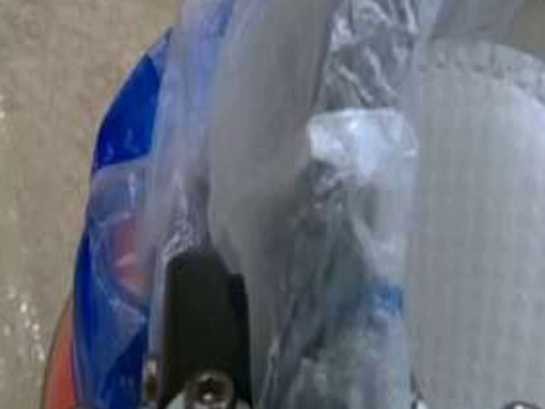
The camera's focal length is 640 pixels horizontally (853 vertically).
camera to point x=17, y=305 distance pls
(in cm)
The depth is 41 cm.

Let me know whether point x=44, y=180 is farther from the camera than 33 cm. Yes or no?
yes

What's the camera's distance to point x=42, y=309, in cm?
Roughly 42 cm.

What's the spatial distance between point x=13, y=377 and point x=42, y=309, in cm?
roughly 4 cm

